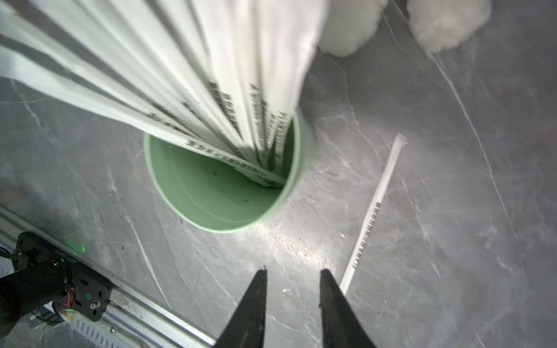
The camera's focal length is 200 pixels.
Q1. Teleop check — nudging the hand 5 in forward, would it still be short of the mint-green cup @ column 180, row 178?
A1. no

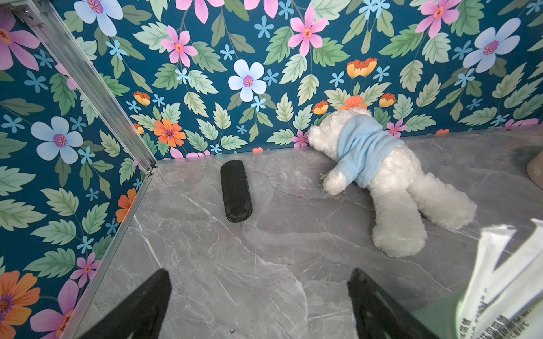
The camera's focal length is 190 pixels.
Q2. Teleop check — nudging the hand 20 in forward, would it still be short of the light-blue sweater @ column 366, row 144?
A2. no

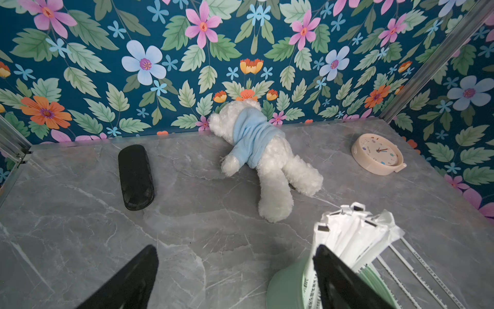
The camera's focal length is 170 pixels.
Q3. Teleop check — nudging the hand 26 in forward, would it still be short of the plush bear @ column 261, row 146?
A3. no

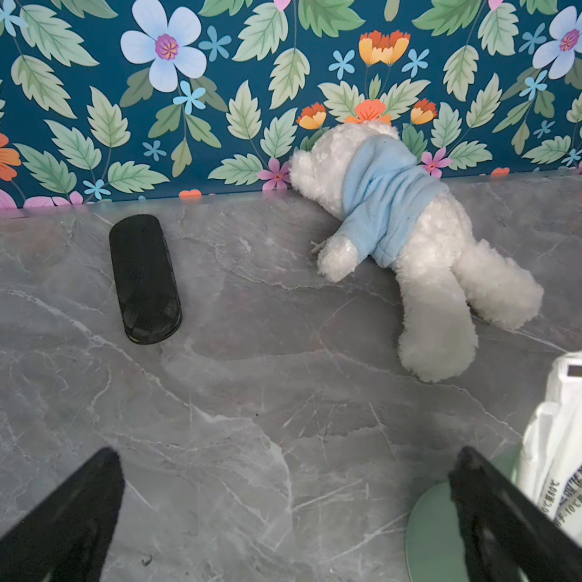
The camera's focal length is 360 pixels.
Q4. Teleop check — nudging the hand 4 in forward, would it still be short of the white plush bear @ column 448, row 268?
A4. yes

